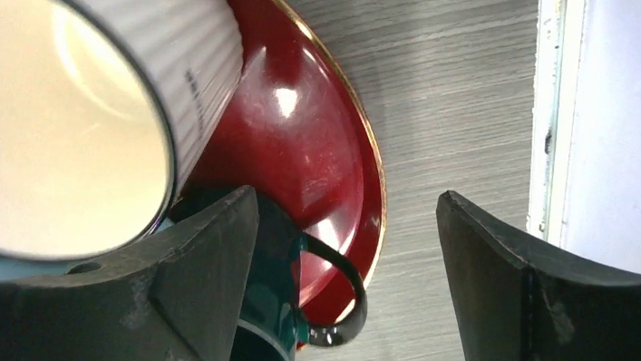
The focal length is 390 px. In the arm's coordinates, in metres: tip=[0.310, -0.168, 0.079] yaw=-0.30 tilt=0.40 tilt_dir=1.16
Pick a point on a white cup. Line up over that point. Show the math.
White cup: at (109, 39)
Spot straight below the gripper: (342, 128)
Gap right in the image ≈ -0.053 m
Gap up in the image ≈ 0.066 m
Image right, in the arm's axes = (cos(yaw), sin(yaw)) = (cos(-0.30), sin(-0.30)) = (0.955, -0.296)
Image up, in the arm's axes = (-sin(yaw), cos(yaw)) = (0.296, 0.955)
Move = gap right · image right + gap up · image up = -0.053 · (0.955, -0.296) + 0.066 · (0.296, 0.955) = (-0.031, 0.079) m
Goal = tip + move = (0.310, -0.168) + (-0.031, 0.079) = (0.279, -0.089) m
Distance to move = √((-0.031)² + 0.079²) = 0.085 m
Lined up before the move (within 0.02 m)? 0.085 ≥ 0.02, so no
